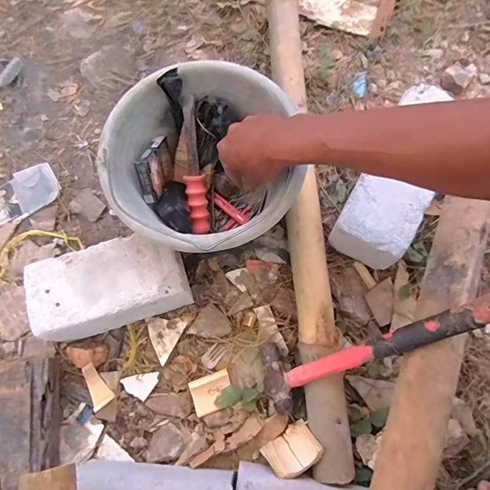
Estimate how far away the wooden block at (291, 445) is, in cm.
49.7
